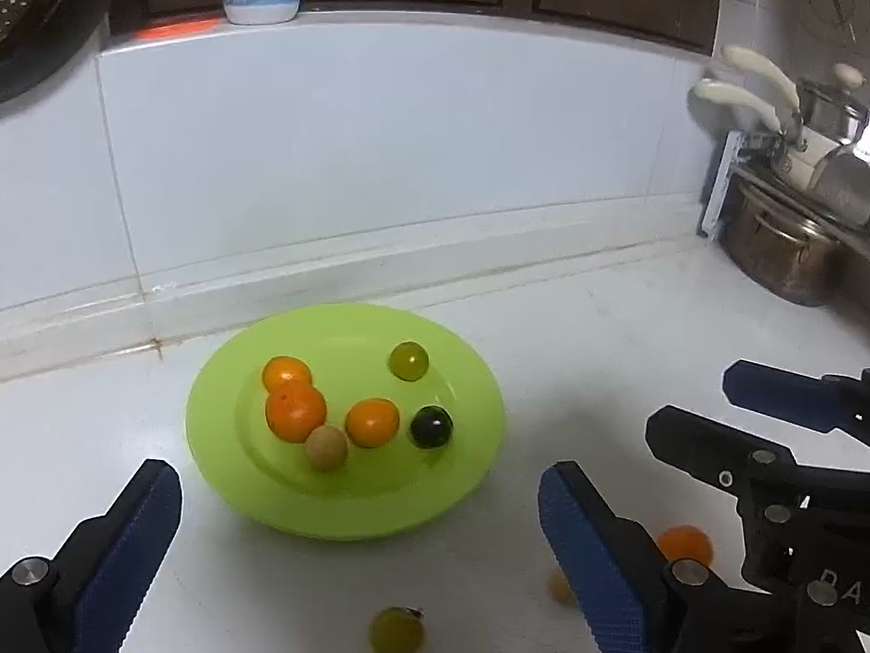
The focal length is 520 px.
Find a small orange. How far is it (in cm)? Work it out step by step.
Location: (372, 423)
Opposite edges: (344, 426), (398, 420)
Apparent span = sqrt((398 - 344)**2 + (426 - 420)**2) = 54 px
Actual span ~ 3.5 cm
Depth = focal length * actual span / apparent span = 520 * 3.5 / 54 = 33.7 cm
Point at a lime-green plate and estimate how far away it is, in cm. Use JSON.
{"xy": [391, 487], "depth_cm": 31.5}
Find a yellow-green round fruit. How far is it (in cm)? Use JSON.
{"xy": [396, 632], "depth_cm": 22.4}
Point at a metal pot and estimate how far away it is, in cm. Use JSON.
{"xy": [779, 248], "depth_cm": 48.7}
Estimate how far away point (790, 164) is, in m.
0.463
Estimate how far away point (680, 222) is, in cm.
60.6
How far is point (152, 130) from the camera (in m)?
0.339
